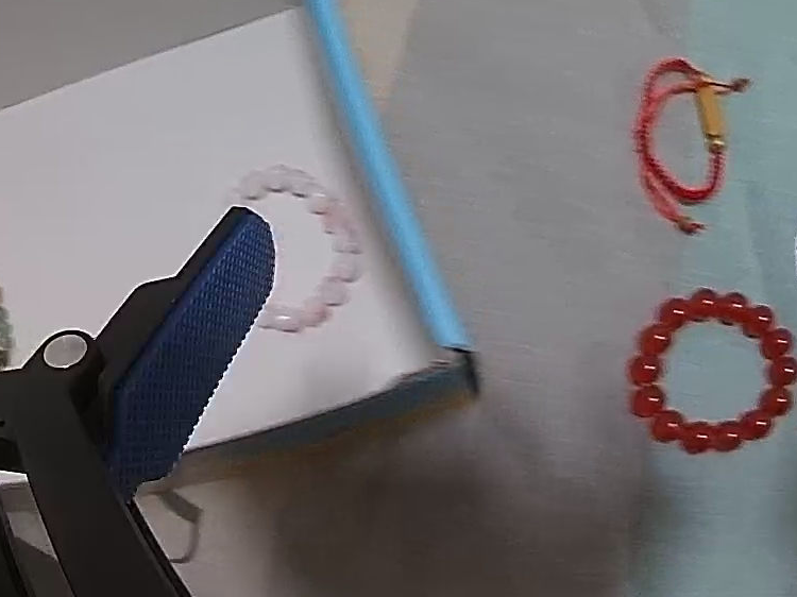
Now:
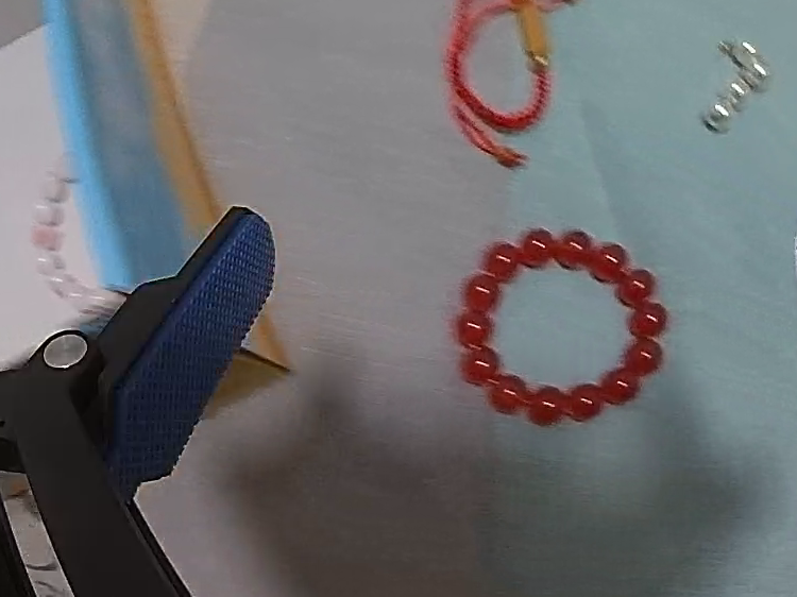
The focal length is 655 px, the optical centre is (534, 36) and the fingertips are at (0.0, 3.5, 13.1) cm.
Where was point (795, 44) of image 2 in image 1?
out of view
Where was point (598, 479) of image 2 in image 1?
[731, 502]
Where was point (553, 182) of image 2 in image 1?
[719, 249]
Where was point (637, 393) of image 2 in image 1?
[770, 431]
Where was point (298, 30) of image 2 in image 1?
[496, 83]
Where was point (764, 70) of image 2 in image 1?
out of view
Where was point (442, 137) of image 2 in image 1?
[629, 201]
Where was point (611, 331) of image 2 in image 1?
[755, 379]
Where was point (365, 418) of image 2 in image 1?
[541, 438]
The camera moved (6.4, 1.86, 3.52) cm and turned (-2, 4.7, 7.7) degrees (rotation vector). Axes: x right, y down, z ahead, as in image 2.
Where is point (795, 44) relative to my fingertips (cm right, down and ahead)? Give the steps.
Same point in image 1: out of view, so can't triangulate
Estimated depth: about 28.3 cm
Right of the camera: about 12.0 cm
Down from the camera: about 0.3 cm
Offset = (right, down, depth) - fingertips = (12.0, 0.3, 28.3) - (0.0, 3.5, 13.1) = (12.0, -3.2, 15.2) cm
Between the fingers? no
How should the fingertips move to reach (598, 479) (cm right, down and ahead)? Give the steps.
Same point in image 1: (731, 502)
Lens distortion: too large to triangulate
Estimated depth: about 18.4 cm
Right of the camera: about 2.2 cm
Down from the camera: about 15.0 cm
Offset = (right, down, depth) - fingertips = (2.2, 15.0, 18.4) - (0.0, 3.5, 13.1) = (2.2, 11.5, 5.3) cm
Between the fingers? no
